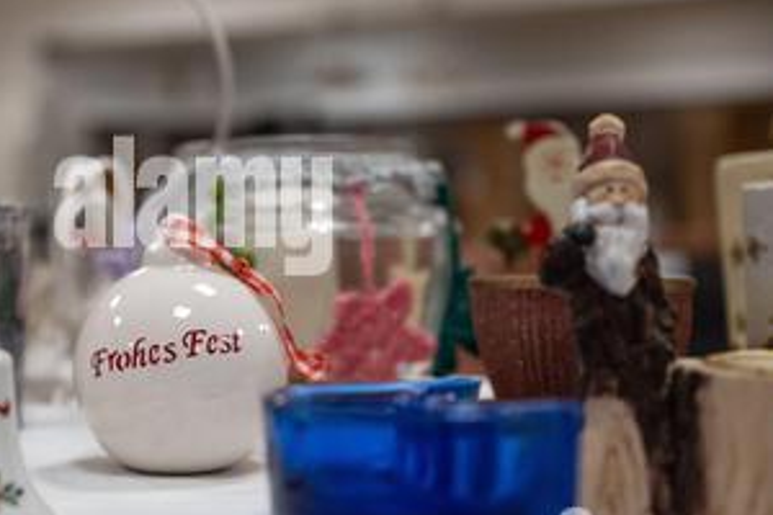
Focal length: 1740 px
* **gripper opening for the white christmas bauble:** 3.0 inches.
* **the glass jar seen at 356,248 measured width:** 4.8 inches.
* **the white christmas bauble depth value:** 24.1 inches.
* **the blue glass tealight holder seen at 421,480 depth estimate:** 19.3 inches.
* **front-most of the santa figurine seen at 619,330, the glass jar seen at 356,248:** The santa figurine.
